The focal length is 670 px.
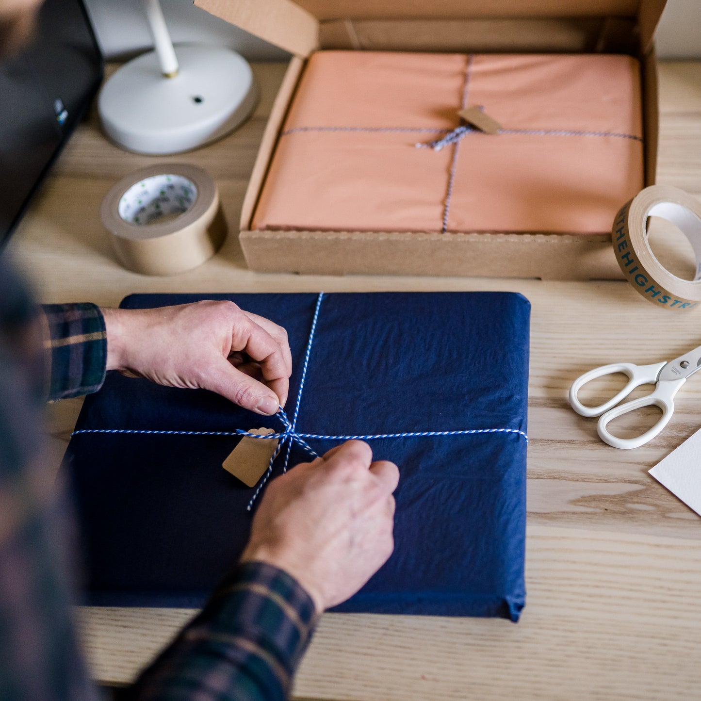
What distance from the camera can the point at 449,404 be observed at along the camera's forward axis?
65 cm

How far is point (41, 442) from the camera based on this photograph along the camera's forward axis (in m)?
0.27

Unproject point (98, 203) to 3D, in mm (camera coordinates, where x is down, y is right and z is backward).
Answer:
(-211, -361, -963)

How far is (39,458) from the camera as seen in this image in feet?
0.88

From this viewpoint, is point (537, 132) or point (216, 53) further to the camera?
point (216, 53)

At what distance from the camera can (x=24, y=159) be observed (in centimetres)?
89

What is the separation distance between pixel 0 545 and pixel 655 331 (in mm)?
665

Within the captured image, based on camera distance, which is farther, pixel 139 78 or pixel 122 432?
pixel 139 78

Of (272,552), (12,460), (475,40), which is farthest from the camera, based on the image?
(475,40)

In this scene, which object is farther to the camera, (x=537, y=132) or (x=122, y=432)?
(x=537, y=132)

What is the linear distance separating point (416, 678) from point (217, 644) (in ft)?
0.73

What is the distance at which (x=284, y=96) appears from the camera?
36.2 inches

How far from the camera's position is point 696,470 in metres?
0.62

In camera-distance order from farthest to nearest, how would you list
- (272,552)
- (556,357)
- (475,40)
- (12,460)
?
(475,40) > (556,357) > (272,552) > (12,460)

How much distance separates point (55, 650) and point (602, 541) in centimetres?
47

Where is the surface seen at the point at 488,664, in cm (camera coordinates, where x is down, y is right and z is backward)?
(25, 11, -54)

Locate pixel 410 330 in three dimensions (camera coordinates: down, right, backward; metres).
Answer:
(-0.02, 0.06, -0.71)

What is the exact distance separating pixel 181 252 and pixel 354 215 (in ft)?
0.71

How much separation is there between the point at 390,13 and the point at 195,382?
24.9 inches

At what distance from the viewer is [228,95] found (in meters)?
0.98

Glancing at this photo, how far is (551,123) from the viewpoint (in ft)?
2.78

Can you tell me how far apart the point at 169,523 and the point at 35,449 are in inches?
14.4

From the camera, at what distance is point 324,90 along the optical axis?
0.93 m
